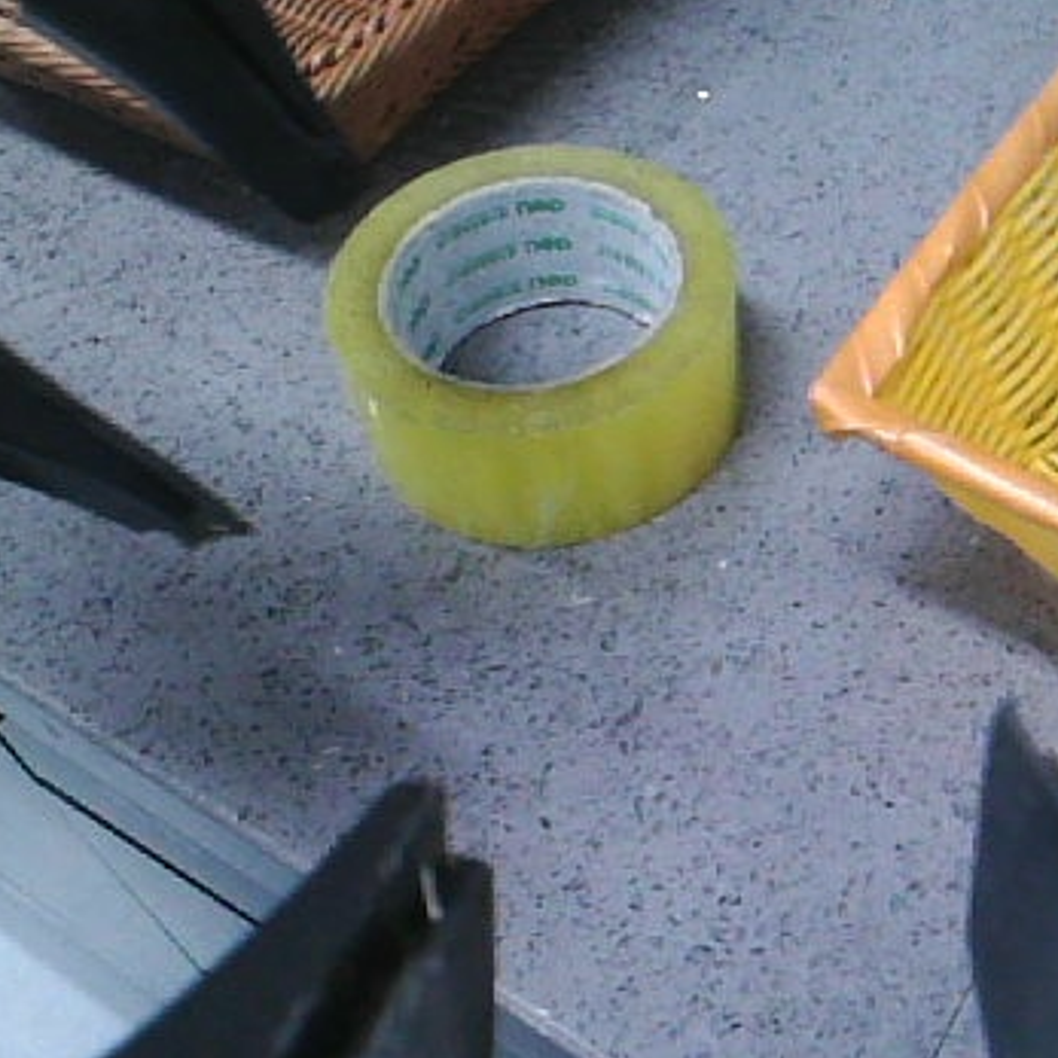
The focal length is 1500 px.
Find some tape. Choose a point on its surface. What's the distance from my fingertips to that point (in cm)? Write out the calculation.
Where the fingertips would meet: at (730, 879), depth: about 11.7 cm
Tape: at (495, 236), depth: about 43.6 cm
Ahead = object depth - fingertip depth = 43.6 - 11.7 = 31.9 cm
Right of the fingertips: about -6.0 cm
Down from the fingertips: about -9.9 cm
Distance = sqrt(ahead^2 + right^2 + down^2) = sqrt(31.9^2 + (-6.0)^2 + (-9.9)^2) = 33.9 cm
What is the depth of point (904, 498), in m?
0.41
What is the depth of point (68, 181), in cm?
50.8
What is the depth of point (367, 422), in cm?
39.8
